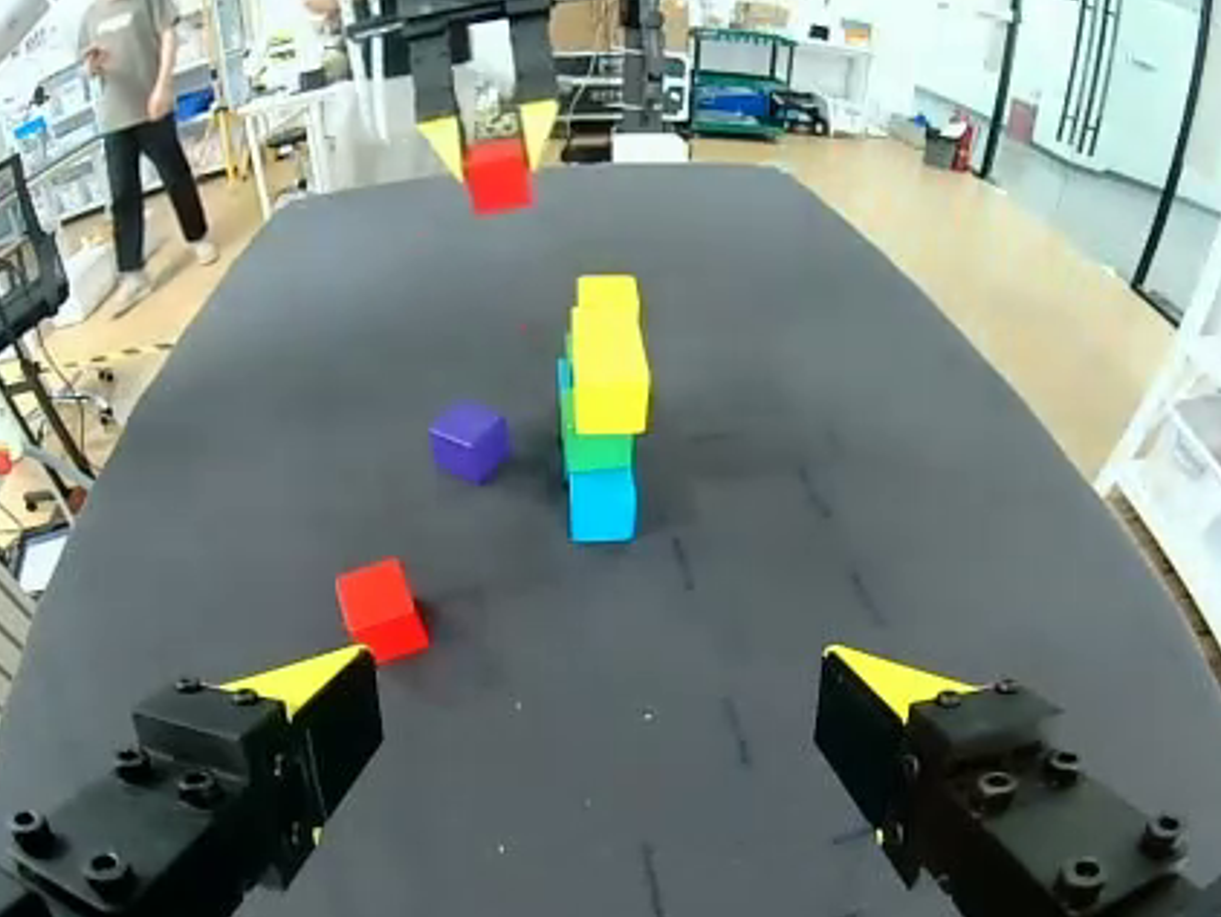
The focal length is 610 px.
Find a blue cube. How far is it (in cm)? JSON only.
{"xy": [606, 504], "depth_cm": 28.7}
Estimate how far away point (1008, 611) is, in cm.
26.2
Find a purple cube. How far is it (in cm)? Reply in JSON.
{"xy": [470, 435], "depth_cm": 31.0}
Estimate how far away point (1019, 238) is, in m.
2.82
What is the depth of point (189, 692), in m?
0.06
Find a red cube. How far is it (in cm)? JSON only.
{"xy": [374, 594], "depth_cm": 23.5}
